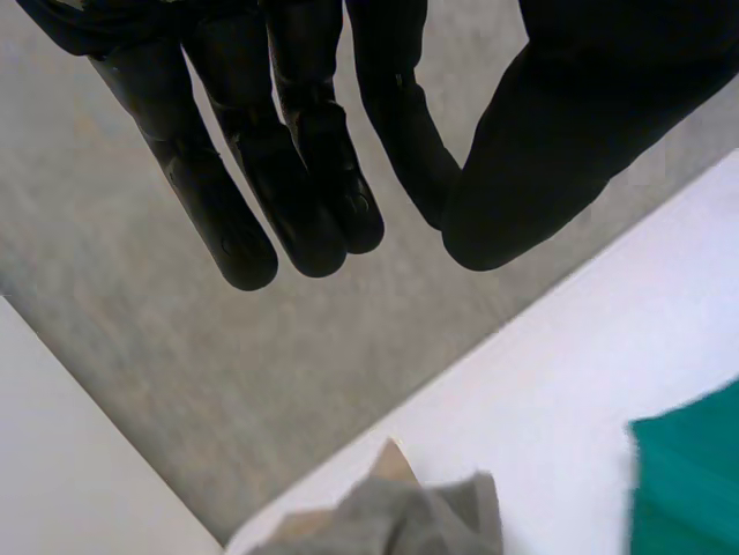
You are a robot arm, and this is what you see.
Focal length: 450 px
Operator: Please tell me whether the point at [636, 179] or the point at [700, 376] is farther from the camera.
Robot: the point at [636, 179]
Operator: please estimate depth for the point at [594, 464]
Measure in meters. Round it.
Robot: 0.38 m
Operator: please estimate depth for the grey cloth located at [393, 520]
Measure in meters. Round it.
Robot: 0.38 m
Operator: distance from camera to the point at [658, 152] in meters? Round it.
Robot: 0.77 m
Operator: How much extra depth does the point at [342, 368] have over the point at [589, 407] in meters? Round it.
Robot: 0.26 m
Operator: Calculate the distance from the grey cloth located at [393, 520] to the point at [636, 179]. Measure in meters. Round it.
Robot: 0.69 m
